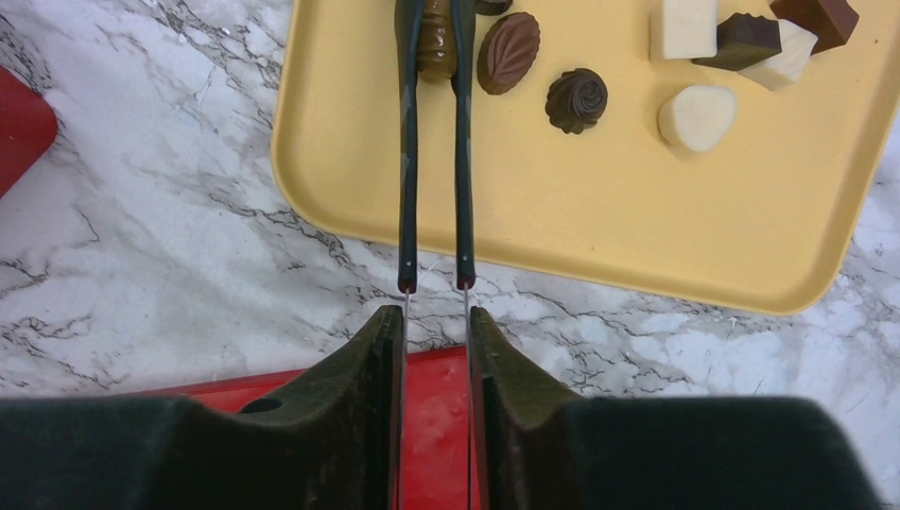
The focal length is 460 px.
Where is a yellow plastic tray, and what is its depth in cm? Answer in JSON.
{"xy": [716, 227], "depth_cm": 25.1}
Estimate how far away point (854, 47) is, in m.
0.24
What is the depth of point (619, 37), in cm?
22.0
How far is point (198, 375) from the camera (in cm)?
21.8
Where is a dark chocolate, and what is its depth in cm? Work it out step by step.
Pixel: (580, 95)
Endpoints: (551, 85), (601, 115)
Apparent span = √((601 − 551)² + (115 − 85)²) = 58 px
True span ≈ 2.7 cm
Depth = focal length × true span / apparent span = 460 × 2.7 / 58 = 21.4 cm
